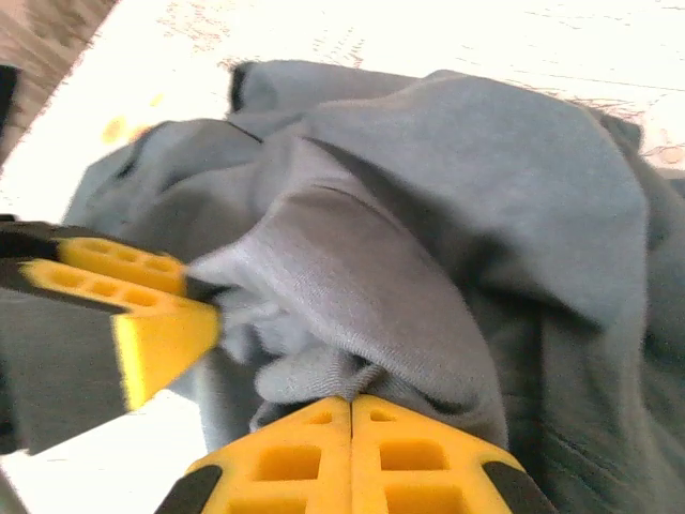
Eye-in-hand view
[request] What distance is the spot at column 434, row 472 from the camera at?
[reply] 6.1 cm
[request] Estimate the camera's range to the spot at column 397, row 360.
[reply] 9.1 cm
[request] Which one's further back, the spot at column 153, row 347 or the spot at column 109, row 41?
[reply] the spot at column 109, row 41
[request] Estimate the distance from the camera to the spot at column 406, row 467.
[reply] 7.3 cm
